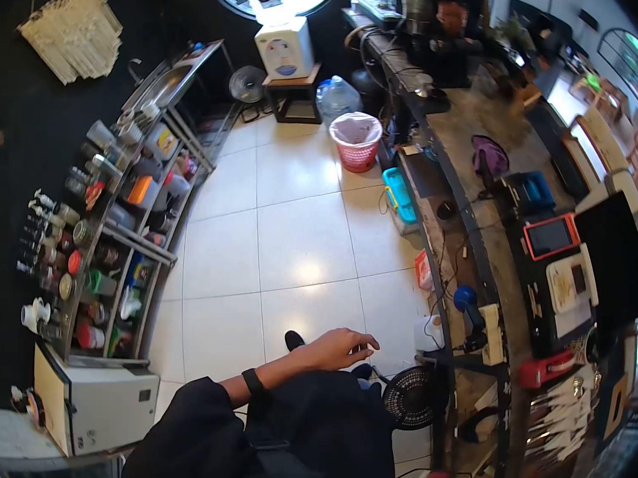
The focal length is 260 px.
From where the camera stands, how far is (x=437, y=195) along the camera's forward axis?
1169mm

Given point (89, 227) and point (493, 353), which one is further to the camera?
point (89, 227)

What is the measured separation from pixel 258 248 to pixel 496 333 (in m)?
1.53

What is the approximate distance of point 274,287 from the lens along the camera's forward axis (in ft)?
5.40

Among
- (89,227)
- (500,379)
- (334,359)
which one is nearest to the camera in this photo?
(334,359)

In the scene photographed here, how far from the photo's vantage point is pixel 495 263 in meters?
0.56

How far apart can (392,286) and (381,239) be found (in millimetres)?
312

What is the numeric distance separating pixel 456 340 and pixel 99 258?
2.03m

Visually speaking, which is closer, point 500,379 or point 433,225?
point 500,379

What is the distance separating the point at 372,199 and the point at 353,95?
76.3cm

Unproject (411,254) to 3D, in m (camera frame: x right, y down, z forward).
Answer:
(0.585, 0.097, 1.566)

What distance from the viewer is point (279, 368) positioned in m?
0.39

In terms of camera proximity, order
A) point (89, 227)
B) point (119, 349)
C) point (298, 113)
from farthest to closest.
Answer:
point (298, 113) → point (119, 349) → point (89, 227)

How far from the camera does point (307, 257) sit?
5.449 feet

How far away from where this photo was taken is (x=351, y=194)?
178.1 cm

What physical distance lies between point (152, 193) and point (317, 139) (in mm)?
1365

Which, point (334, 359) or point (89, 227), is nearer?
point (334, 359)

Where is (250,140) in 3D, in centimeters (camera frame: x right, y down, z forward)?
(-61.3, -90.4, 218.5)

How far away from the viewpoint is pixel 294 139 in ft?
7.02

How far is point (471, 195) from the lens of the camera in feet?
2.09

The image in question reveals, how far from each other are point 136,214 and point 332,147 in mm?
1561

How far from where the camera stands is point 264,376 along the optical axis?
382 millimetres

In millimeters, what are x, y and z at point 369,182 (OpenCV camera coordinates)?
(361, -404, 1802)
